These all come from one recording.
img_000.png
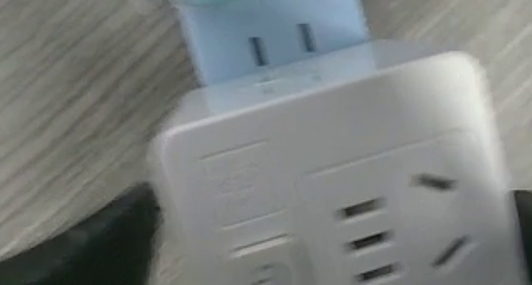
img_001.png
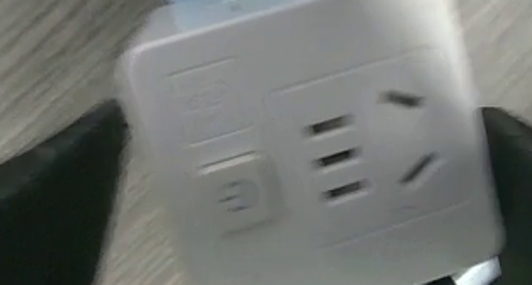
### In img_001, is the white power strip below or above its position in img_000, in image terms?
above

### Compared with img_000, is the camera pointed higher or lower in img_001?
lower

